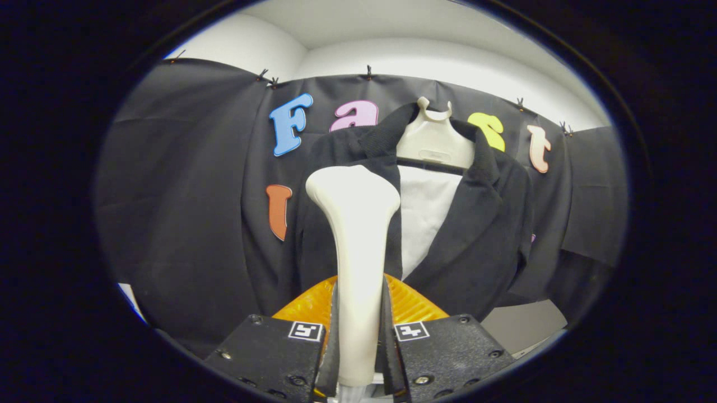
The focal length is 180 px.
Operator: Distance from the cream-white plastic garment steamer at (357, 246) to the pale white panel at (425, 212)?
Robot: About 13.1 centimeters
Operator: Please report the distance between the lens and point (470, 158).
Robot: About 22.3 centimeters
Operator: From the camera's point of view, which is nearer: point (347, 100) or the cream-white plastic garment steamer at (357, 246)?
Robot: The cream-white plastic garment steamer at (357, 246)
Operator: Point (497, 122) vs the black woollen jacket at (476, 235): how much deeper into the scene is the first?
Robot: About 36.0 centimeters
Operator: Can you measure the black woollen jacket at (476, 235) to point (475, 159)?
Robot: About 11.9 centimeters
